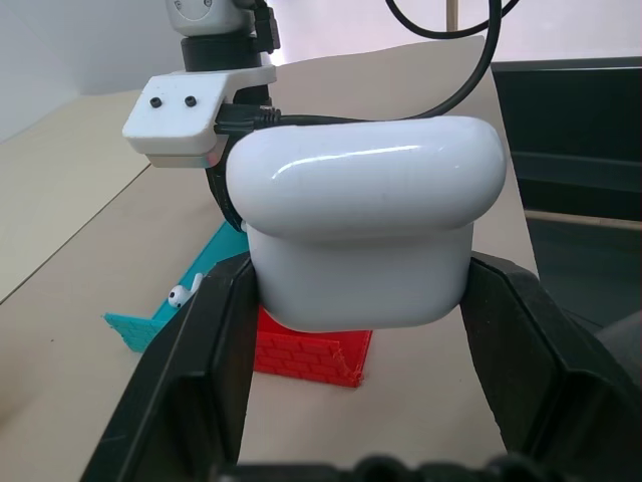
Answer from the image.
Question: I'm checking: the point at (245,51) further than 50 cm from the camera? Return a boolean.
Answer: False

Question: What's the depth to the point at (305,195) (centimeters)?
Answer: 6.8 cm

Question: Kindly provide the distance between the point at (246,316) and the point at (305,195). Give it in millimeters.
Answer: 30 mm

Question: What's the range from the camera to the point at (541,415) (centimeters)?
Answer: 6.3 cm

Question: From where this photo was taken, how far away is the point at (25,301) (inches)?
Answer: 11.8 in

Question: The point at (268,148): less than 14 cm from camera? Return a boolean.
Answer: True

